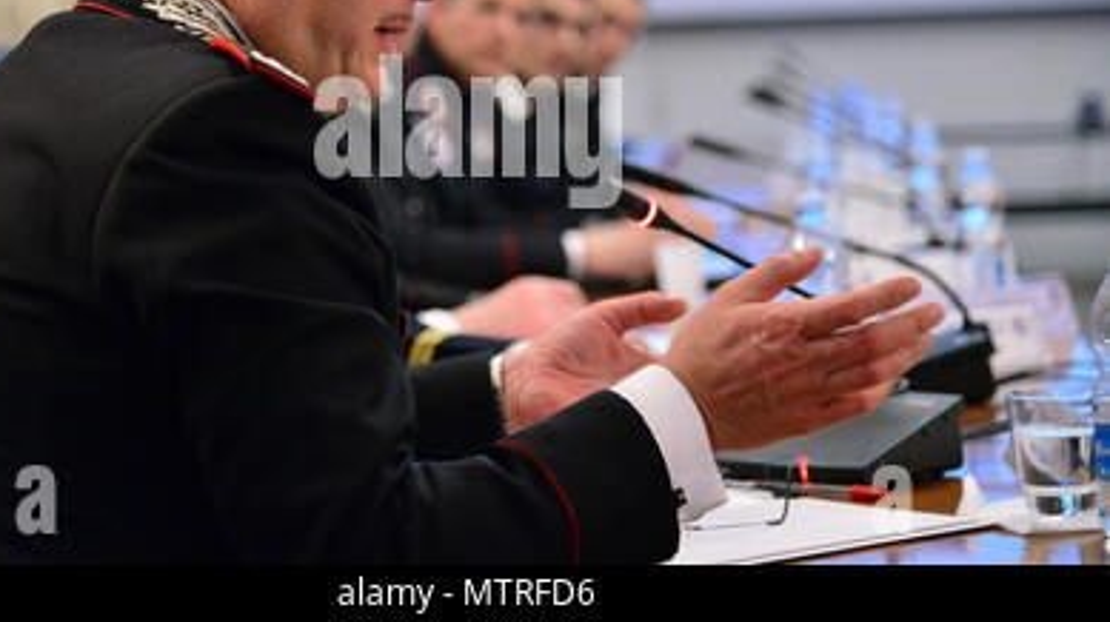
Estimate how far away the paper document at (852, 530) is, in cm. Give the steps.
Edge pixels: (683, 528), (989, 528)
True size across the view ≈ 17.3 cm
Size in the image = 989 − 683 = 306 px
Focal length ≈ 4410 px
Depth = focal length × true size ÷ size in the image = 4410 × 17.3 ÷ 306 = 249.3 cm
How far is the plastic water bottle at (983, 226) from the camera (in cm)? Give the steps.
Edge pixels: (967, 148), (997, 289)
True size across the view ≈ 12.5 cm
Size in the image = √((997 − 967)² + (289 − 148)²) = 144 px
Depth = focal length × true size ÷ size in the image = 4410 × 12.5 ÷ 144 = 382.8 cm
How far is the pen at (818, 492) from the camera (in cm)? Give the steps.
Edge pixels: (730, 488), (889, 492)
True size across the view ≈ 9.3 cm
Size in the image = √((889 − 730)² + (492 − 488)²) = 159 px
Depth = focal length × true size ÷ size in the image = 4410 × 9.3 ÷ 159 = 257.9 cm
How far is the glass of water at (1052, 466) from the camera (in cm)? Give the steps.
Edge pixels: (1051, 386), (1062, 529)
True size across the view ≈ 8.1 cm
Size in the image = √((1062 − 1051)² + (529 − 386)²) = 143 px
Depth = focal length × true size ÷ size in the image = 4410 × 8.1 ÷ 143 = 249.8 cm
